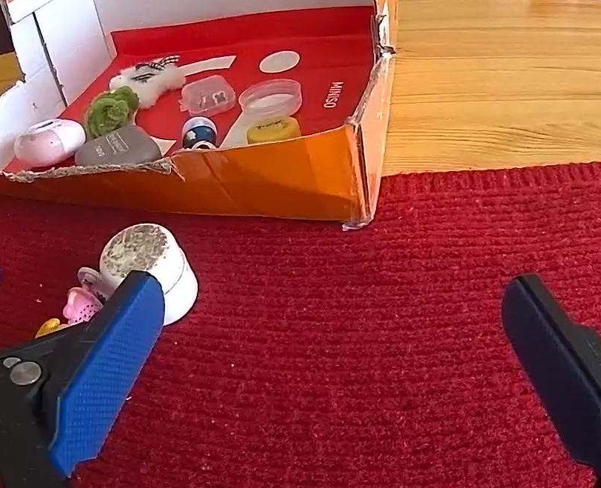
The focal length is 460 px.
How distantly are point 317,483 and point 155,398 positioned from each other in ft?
0.227

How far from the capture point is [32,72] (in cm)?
30.7

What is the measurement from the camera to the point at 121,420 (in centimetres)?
16.0

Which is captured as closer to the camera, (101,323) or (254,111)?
(101,323)

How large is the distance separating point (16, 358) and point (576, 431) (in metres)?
0.107

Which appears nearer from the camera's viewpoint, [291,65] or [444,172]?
[444,172]

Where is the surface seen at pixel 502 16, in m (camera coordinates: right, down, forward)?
(0.191, -0.208, 0.362)

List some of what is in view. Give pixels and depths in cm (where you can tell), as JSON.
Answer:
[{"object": "wooden table", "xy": [519, 72], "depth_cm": 28.9}, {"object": "box", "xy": [260, 184], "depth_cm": 18.9}, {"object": "jar", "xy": [149, 265]}, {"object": "red mat", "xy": [556, 272], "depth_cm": 17.0}]

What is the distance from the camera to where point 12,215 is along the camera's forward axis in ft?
0.845

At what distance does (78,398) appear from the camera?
7.3 cm

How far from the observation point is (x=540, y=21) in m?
0.346

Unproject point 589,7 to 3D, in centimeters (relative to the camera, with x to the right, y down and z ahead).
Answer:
(30.6, -23.5, 36.1)

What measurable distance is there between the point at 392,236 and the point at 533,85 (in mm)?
177

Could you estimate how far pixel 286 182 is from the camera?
0.612ft

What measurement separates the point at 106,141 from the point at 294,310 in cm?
15.6

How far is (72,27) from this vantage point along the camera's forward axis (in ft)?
1.105

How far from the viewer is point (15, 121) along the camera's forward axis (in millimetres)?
297

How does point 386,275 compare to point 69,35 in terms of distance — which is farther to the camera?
point 69,35
